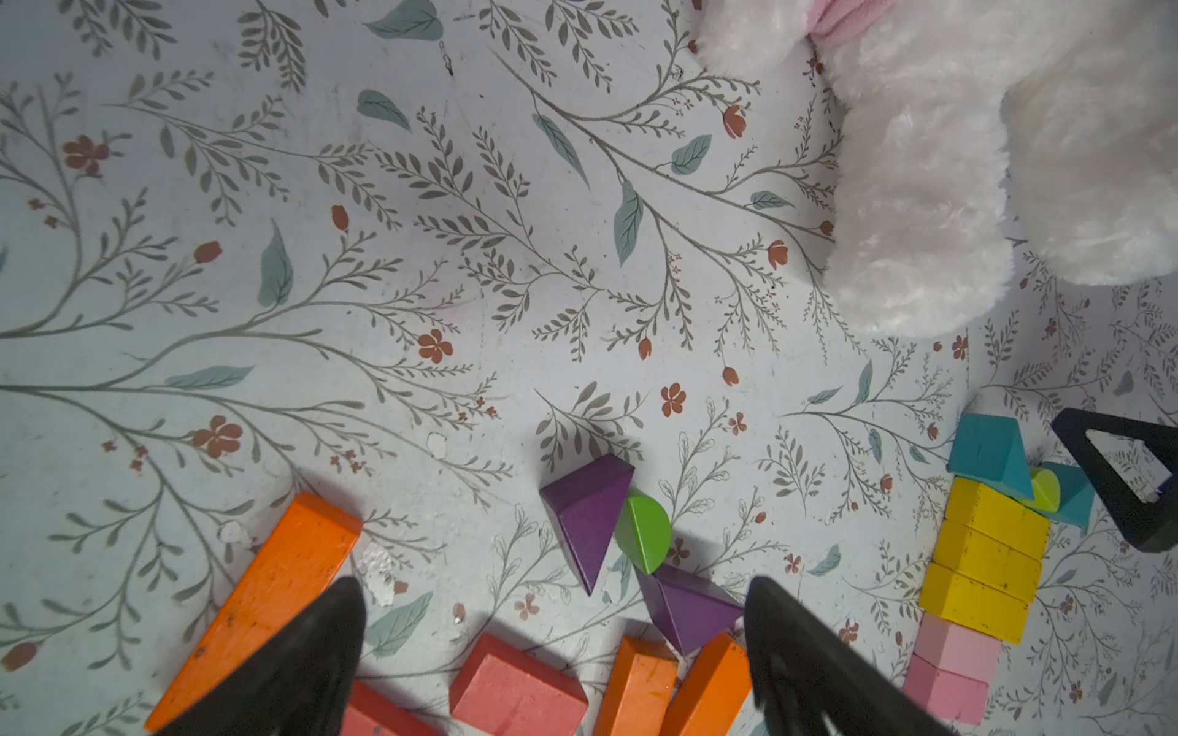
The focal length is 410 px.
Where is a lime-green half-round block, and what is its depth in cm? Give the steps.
Position in the image: (644, 525)
Endpoints: (633, 563), (656, 501)
Apparent size = √((656 − 633)² + (563 − 501)²) = 66 px
Physical size ≈ 3.1 cm
Distance = focal length × physical size ÷ apparent size = 410 × 3.1 ÷ 66 = 19.3 cm
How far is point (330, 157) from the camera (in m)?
0.17
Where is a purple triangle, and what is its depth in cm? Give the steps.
Position in the image: (583, 499)
Endpoints: (544, 504), (614, 529)
Apparent size = √((614 − 544)² + (529 − 504)²) = 74 px
Physical size ≈ 3.3 cm
Distance = focal length × physical size ÷ apparent size = 410 × 3.3 ÷ 74 = 18.3 cm
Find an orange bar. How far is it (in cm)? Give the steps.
Position in the image: (635, 701)
Endpoints: (608, 684), (668, 702)
Apparent size = √((668 − 608)² + (702 − 684)²) = 63 px
Physical size ≈ 3.3 cm
Distance = focal length × physical size ÷ apparent size = 410 × 3.3 ÷ 63 = 21.5 cm
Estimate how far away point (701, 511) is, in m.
0.23
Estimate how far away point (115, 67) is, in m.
0.15
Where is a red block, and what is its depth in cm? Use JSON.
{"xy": [513, 696], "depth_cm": 18.7}
